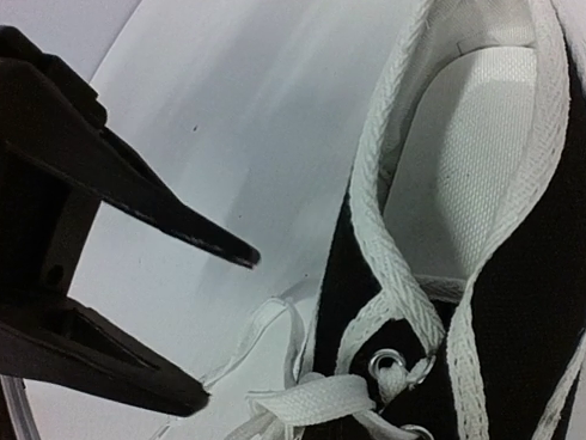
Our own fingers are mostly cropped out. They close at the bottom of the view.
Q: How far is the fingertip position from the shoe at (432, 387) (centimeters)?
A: 3.3
